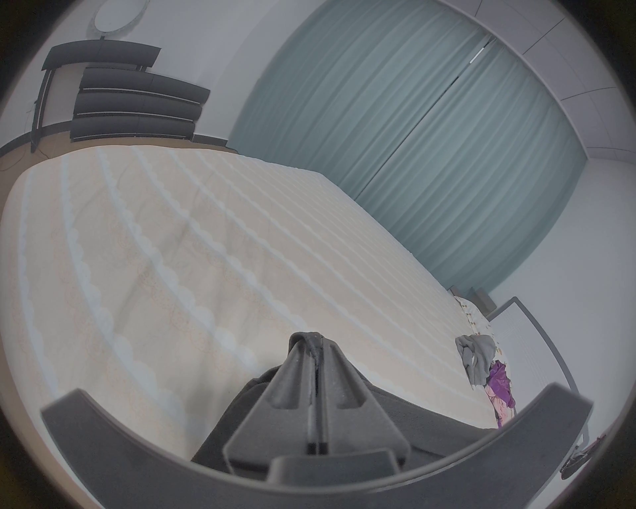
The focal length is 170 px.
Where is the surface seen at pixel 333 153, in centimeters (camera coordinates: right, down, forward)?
(13.3, -86.4, 134.7)

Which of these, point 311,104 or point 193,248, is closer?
point 193,248

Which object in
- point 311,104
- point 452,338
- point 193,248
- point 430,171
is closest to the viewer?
point 193,248

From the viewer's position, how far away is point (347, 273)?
37.6 centimetres

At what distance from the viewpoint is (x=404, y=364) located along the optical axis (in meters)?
0.27

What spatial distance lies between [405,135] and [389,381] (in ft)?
4.96

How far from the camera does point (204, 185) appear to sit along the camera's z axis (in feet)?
0.93

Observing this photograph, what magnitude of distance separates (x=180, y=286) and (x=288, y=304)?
13.1 centimetres

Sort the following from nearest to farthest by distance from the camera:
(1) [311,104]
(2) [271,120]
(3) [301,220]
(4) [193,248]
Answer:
(4) [193,248] < (3) [301,220] < (1) [311,104] < (2) [271,120]

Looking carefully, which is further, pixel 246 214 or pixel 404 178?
pixel 404 178

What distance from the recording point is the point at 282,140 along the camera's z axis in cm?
147.1

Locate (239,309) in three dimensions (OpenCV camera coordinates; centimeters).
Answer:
(-8.7, 6.0, 17.5)

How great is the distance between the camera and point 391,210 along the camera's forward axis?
132.9 cm

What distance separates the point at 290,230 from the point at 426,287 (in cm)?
74.3

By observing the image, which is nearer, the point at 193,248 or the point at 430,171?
the point at 193,248

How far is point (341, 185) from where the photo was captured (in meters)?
1.42

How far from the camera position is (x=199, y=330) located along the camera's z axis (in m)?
0.13

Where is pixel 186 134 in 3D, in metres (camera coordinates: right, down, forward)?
(-1.328, -1.212, 1.247)

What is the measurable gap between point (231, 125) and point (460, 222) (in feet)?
8.33

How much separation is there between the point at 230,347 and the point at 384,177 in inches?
57.36

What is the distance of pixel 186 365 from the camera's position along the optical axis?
10.5cm

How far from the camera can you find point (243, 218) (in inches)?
11.41

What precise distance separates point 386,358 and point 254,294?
0.783 feet
